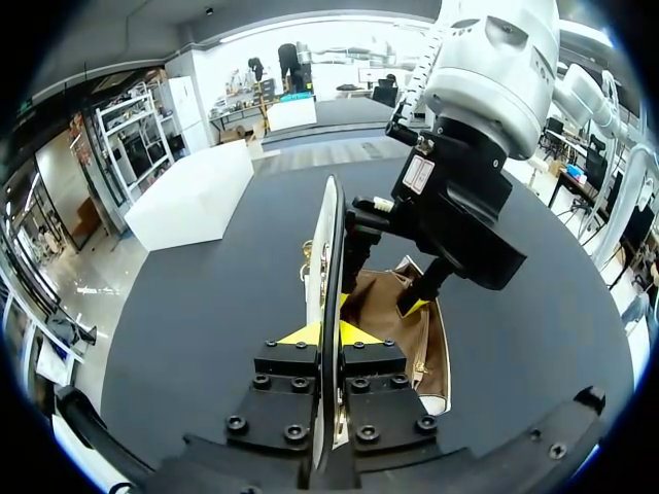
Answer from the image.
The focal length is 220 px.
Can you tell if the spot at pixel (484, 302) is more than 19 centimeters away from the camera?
Yes
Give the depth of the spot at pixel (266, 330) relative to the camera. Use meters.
0.316 meters
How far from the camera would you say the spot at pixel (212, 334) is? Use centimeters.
31.4 centimeters
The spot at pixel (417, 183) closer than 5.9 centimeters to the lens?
No
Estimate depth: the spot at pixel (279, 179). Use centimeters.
69.7 centimeters
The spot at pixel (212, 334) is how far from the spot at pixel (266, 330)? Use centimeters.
10.2 centimeters
